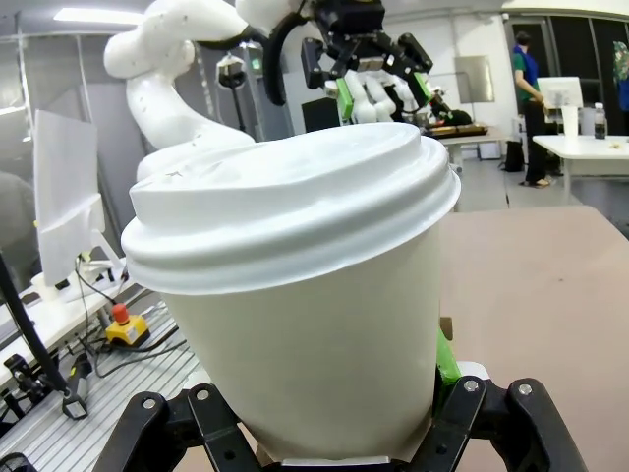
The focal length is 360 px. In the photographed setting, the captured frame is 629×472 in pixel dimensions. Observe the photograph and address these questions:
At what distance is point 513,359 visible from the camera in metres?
0.307

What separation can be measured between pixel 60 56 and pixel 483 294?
329.9 centimetres

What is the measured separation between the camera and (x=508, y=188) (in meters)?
3.532

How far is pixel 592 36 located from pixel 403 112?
6.440 meters

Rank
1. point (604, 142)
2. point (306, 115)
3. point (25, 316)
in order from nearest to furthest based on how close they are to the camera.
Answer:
point (25, 316)
point (604, 142)
point (306, 115)

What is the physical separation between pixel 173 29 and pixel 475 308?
2.481 feet

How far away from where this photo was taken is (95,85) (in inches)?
102.79

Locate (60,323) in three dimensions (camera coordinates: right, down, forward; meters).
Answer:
(-0.605, 0.186, 0.692)

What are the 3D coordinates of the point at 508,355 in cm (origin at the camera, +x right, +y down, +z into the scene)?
(19.5, 11.1, 31.4)

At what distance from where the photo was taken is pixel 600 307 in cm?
32.8

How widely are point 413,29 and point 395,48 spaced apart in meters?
6.097

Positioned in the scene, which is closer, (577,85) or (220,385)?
(220,385)

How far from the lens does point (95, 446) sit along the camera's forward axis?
0.452m

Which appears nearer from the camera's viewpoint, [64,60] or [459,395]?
[459,395]

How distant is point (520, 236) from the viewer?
1.835ft

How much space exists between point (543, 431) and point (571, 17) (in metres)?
6.792

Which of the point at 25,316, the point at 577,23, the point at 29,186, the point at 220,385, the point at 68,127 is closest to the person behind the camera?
the point at 220,385

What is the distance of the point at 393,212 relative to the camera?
6.1 cm

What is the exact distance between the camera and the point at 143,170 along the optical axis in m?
0.561

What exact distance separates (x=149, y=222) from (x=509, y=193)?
392.3cm

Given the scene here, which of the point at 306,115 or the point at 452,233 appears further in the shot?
the point at 306,115

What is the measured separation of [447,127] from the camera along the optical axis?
6.325 feet

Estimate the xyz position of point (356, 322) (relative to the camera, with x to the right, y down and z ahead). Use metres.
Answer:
(0.008, 0.015, 0.067)
